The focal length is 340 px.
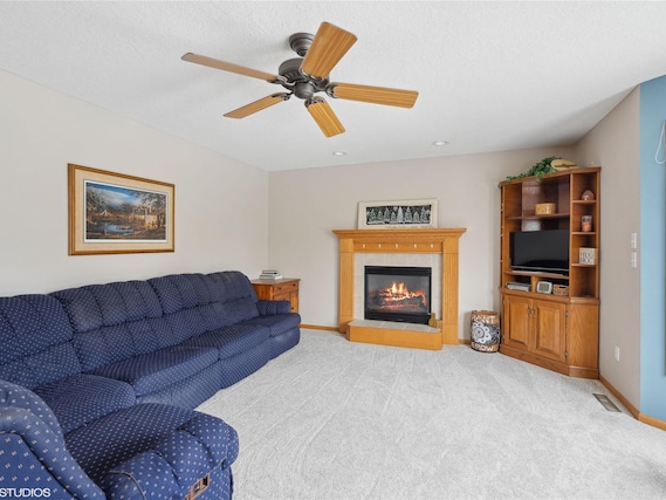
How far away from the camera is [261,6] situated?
1702mm

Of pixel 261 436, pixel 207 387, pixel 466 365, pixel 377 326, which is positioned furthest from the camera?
pixel 377 326

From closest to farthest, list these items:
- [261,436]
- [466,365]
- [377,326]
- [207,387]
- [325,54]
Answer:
[325,54]
[261,436]
[207,387]
[466,365]
[377,326]

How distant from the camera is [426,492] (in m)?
1.78

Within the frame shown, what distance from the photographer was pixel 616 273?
9.59ft

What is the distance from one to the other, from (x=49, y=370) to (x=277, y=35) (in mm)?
2489

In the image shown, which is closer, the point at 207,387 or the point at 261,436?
the point at 261,436

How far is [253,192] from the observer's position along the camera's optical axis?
5236 mm

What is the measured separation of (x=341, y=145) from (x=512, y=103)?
190cm

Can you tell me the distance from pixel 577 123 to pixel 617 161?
25.9 inches

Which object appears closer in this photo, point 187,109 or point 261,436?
point 261,436

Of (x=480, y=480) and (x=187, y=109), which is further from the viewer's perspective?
(x=187, y=109)

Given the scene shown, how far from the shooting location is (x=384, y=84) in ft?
8.28

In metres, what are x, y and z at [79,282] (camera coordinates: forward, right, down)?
(2.87, -2.15, 0.28)

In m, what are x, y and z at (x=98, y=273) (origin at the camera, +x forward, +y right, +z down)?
(3.02, -2.08, 0.21)

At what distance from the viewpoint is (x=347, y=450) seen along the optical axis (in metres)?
2.13

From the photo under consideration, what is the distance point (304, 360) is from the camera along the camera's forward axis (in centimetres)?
382

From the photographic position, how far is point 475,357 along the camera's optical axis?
3.95m

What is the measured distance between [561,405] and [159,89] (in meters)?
4.02

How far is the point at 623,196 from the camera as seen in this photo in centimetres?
279

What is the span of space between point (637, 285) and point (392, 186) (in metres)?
2.99

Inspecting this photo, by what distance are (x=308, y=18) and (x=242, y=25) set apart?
37 cm

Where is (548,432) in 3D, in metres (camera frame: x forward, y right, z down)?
(2.33, 1.47, 1.24)
